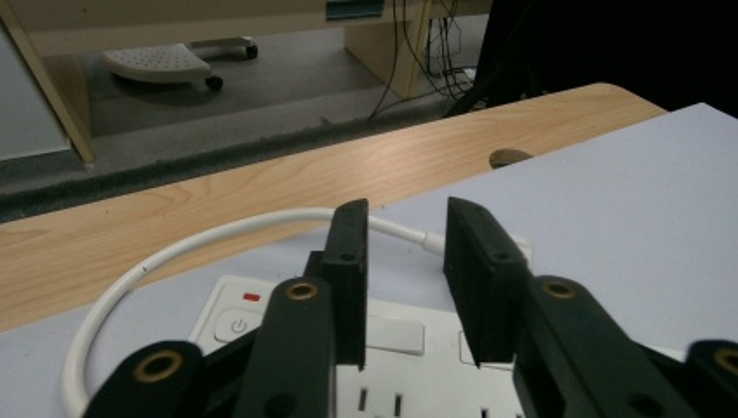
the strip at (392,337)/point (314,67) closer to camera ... The strip at (392,337)
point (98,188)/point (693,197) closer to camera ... Point (693,197)
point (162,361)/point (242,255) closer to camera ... Point (162,361)
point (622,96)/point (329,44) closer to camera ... Point (622,96)
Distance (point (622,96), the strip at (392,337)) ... 45.3 cm
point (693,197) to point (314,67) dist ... 174.2 cm
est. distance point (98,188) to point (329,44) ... 133.9 cm
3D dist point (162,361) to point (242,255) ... 15.4 cm
